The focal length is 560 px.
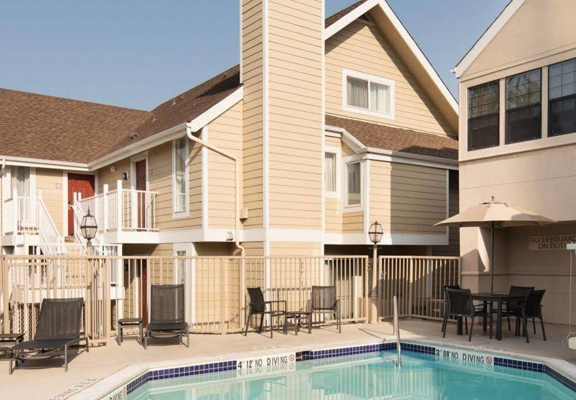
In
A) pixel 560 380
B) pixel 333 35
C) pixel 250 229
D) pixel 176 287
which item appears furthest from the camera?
pixel 333 35

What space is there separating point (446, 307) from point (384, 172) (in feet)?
17.5

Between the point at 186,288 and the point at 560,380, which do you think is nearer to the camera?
the point at 560,380

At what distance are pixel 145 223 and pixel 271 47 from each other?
5.75m

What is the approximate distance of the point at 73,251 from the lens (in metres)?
15.9

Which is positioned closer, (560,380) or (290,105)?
(560,380)

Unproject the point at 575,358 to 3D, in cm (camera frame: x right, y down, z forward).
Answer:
(461, 256, 897)

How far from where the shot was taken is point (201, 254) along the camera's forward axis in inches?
566

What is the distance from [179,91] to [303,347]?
15298 millimetres

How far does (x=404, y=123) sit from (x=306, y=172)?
5745 mm

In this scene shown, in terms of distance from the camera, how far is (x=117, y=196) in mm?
14806

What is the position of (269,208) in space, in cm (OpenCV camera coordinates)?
(-47, 23, 1384)

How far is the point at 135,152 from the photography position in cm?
1601

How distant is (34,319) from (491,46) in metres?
11.7

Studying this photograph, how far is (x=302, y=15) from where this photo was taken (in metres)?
15.2

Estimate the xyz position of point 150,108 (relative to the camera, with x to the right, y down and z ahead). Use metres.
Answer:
(-5.97, -3.85, 24.88)

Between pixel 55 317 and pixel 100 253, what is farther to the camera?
pixel 100 253

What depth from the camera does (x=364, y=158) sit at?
51.7ft

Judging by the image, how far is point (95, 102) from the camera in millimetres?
23356

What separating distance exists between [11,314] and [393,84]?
13653 millimetres

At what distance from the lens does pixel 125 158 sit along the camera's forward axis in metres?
17.0

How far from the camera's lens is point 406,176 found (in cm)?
1645

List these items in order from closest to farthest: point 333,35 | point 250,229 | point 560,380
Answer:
point 560,380, point 250,229, point 333,35
